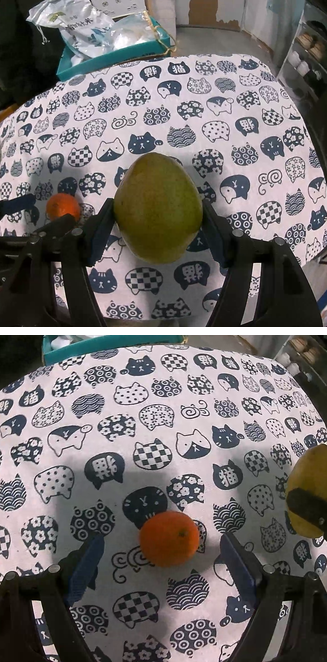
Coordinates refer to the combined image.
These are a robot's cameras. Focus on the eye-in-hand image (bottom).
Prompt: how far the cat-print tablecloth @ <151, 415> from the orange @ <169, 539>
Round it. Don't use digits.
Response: fourteen centimetres

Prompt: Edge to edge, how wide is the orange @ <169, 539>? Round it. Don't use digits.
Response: four centimetres

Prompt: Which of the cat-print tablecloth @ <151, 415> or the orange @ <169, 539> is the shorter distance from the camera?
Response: the orange

